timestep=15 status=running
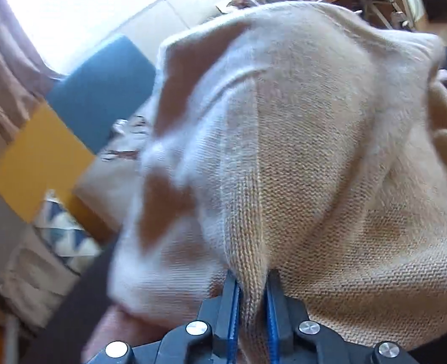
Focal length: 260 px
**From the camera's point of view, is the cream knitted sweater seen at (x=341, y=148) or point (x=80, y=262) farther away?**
point (x=80, y=262)

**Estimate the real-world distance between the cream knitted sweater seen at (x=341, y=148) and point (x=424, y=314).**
~8.9 cm

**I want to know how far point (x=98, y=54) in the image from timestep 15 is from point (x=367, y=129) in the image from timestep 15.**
~99.7 cm

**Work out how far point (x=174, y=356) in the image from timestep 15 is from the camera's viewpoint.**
~5.8 cm

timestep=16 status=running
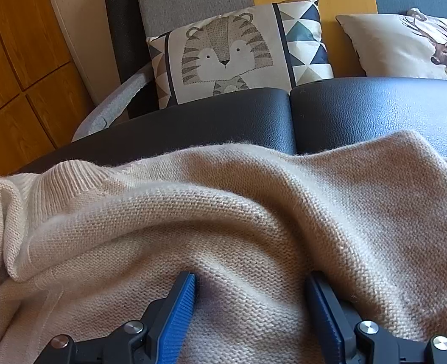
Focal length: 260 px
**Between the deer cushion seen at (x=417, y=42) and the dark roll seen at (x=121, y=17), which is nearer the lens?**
the deer cushion

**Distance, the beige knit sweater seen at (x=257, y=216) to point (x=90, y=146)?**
~33.0 cm

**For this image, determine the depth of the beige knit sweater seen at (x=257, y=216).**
~12.3 cm

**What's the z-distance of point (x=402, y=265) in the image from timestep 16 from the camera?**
~9.8 cm

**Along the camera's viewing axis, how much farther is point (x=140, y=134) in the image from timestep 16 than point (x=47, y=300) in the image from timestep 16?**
~19.2 cm

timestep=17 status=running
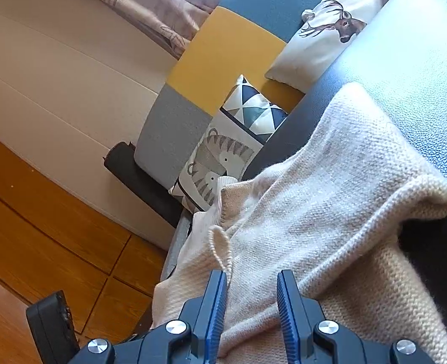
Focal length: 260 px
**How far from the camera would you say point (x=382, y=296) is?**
~8.7 cm

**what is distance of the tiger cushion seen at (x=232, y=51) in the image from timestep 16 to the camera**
~65.1 cm

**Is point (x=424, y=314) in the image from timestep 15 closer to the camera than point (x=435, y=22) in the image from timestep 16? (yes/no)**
yes

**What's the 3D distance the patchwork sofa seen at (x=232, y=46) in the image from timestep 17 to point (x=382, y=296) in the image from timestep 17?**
~97.4 cm

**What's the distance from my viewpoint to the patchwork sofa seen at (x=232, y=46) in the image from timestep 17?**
~88.7 cm

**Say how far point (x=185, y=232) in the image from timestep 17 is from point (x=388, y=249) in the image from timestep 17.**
~91.5 cm

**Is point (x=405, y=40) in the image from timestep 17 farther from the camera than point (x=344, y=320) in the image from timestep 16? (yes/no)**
yes

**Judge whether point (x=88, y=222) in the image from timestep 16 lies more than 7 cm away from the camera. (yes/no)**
yes

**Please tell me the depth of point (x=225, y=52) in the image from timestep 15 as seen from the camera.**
~18.2 cm

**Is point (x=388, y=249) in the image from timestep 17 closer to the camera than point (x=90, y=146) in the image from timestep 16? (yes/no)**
yes

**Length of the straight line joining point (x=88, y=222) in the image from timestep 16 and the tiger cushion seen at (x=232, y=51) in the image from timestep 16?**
~64.8 cm

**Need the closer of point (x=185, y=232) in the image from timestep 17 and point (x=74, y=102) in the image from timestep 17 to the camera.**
point (x=185, y=232) in the image from timestep 17

